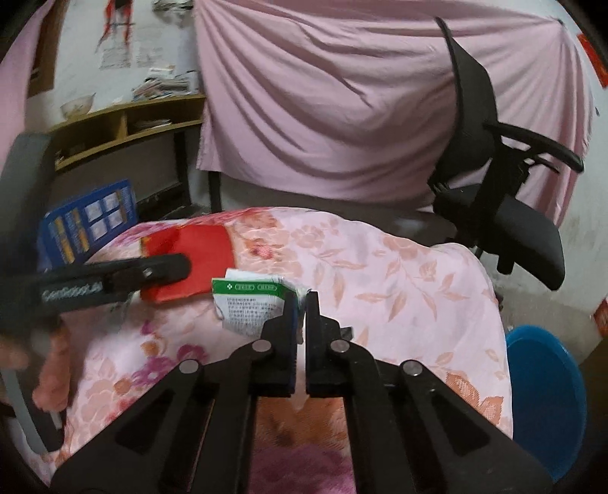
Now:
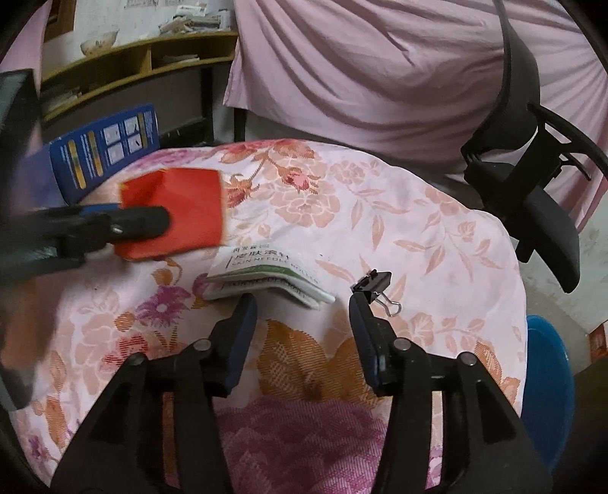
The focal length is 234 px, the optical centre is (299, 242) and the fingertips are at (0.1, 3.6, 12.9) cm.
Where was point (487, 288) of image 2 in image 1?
[454, 321]
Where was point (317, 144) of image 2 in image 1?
[280, 211]
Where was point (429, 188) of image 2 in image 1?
[386, 238]
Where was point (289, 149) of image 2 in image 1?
[254, 220]
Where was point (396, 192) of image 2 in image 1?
[355, 247]
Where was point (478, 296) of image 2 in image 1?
[445, 331]
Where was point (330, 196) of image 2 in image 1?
[293, 262]
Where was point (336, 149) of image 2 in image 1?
[298, 213]
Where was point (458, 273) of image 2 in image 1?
[421, 314]
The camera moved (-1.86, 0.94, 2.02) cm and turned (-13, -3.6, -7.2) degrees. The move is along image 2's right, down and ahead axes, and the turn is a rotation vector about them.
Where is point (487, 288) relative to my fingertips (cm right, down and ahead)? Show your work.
In image 1: (454, 321)
Lens distortion: too large to triangulate
Depth by eye ≈ 13.8 cm
Right of the camera ≈ 15.0 cm
Down from the camera ≈ 3.7 cm
From the fingertips = (right, down, depth) − fingertips = (15.0, 3.7, 13.8) − (0.1, 3.6, 12.9) = (14.9, 0.1, 0.9) cm
Between the fingers? no
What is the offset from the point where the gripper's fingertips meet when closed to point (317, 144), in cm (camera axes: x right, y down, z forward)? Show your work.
In image 1: (280, 211)
Lens distortion: too large to triangulate
Depth by eye ≈ 25.0 cm
Right of the camera ≈ 2.0 cm
Down from the camera ≈ -11.1 cm
From the fingertips = (right, down, depth) − fingertips = (2.0, -11.1, 25.0) − (0.1, 3.6, 12.9) = (1.9, -14.7, 12.1) cm
Between the fingers? no
